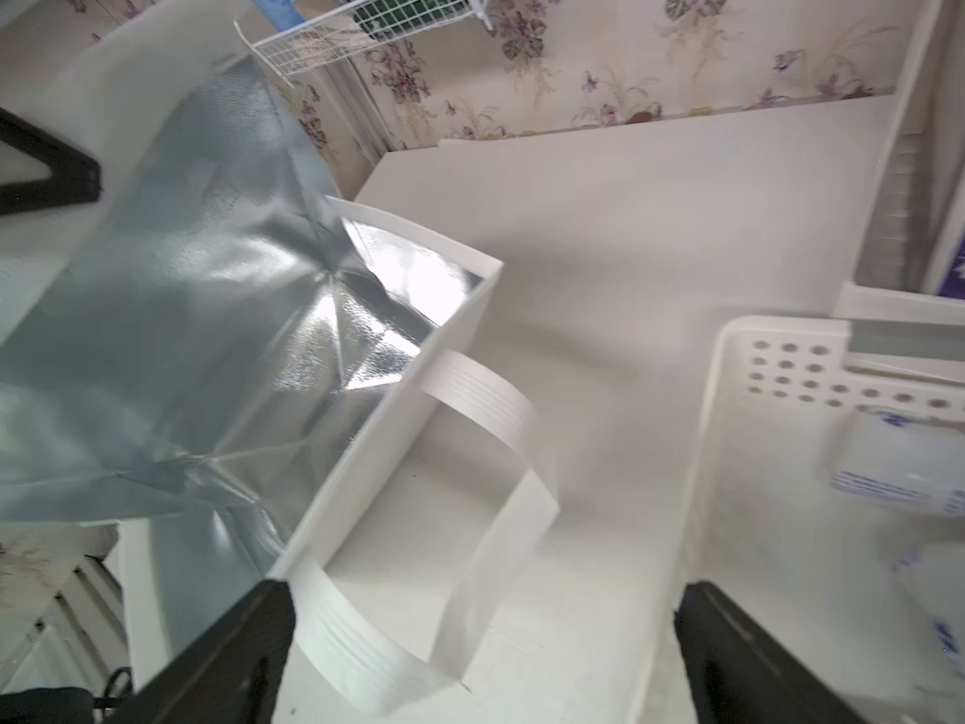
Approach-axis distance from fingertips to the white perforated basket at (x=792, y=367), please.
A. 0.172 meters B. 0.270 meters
A.
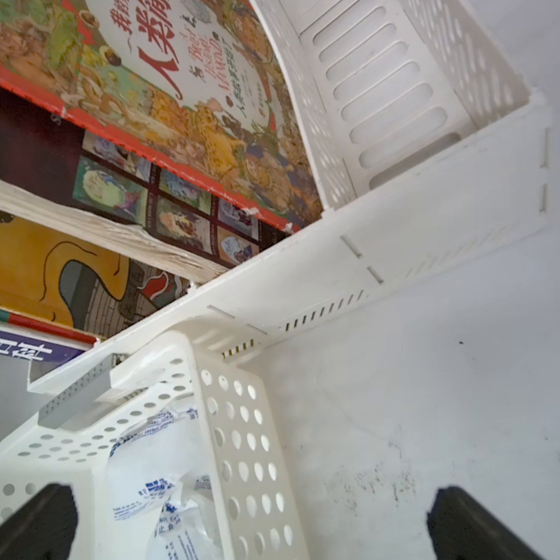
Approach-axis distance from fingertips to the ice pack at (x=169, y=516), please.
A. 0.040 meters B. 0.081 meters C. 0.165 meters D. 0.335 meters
B.
